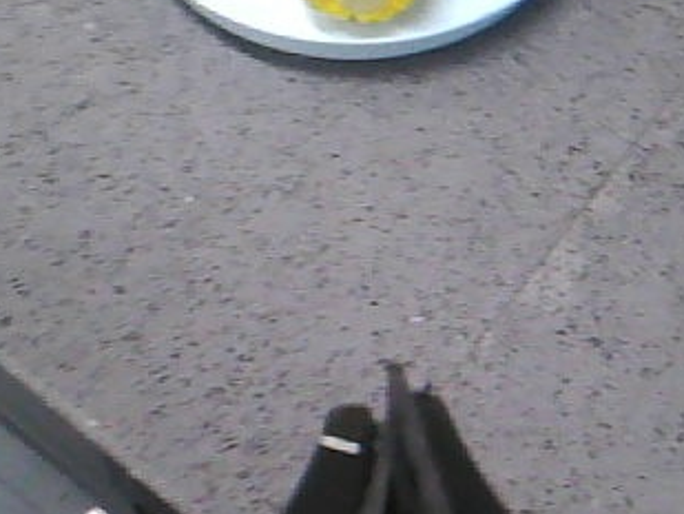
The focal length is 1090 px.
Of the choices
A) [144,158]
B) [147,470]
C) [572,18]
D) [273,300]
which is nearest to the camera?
[147,470]

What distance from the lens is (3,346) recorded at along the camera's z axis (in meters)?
0.34

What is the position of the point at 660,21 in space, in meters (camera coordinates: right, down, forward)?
(0.123, -0.091, 0.414)

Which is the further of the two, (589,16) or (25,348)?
(589,16)

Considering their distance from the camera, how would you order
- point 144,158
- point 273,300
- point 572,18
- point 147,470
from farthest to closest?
point 572,18
point 144,158
point 273,300
point 147,470

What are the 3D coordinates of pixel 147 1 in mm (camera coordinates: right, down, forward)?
(-75, -98, 416)

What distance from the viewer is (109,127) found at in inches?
15.15

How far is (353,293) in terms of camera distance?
1.155 feet

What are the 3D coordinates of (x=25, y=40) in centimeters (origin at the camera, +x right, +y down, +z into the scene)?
(-11.7, -8.0, 40.5)

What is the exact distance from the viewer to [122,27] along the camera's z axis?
0.41m

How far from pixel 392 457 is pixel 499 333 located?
0.25 m

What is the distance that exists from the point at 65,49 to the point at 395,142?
0.420 feet

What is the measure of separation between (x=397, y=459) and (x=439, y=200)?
275 mm

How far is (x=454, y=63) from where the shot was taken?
40.2 centimetres

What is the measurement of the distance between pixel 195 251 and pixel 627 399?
0.14 metres

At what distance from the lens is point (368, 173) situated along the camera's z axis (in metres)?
0.38

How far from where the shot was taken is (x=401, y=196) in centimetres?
37.1

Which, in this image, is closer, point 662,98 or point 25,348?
point 25,348

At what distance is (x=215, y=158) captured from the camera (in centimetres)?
37.9

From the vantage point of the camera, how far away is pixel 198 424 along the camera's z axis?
329 millimetres

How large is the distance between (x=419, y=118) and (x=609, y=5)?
0.311ft

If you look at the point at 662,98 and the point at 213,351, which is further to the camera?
the point at 662,98

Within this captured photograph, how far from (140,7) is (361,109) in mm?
97
